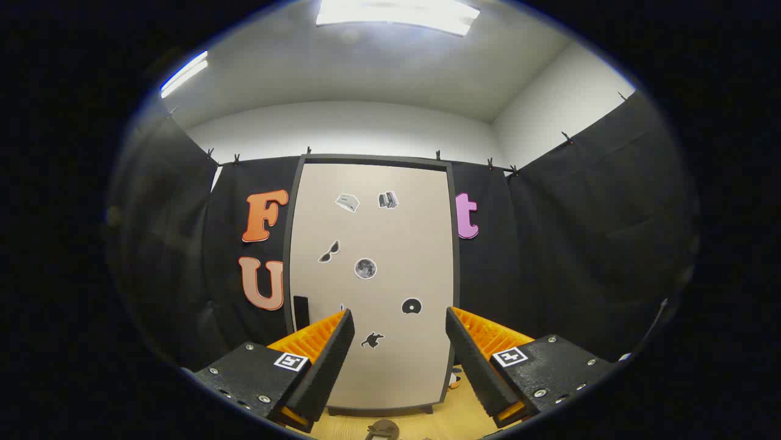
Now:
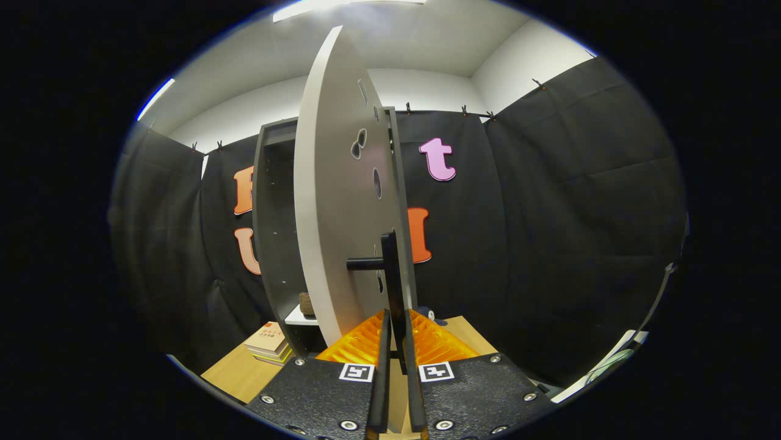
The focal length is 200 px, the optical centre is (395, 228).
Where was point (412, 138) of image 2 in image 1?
hidden
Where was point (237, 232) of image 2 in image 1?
[242, 260]
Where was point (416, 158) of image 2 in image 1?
hidden
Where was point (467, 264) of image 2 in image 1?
hidden
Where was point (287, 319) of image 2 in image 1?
hidden
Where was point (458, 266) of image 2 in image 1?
hidden
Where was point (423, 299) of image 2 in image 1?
hidden
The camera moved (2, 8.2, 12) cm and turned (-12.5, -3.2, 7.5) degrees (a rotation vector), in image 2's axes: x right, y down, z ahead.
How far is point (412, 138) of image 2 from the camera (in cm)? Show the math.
Same point in image 1: hidden, so can't triangulate
Depth: about 87.9 cm
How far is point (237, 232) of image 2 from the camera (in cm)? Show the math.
Same point in image 1: (242, 260)
Lens distortion: too large to triangulate
Depth: about 79.2 cm
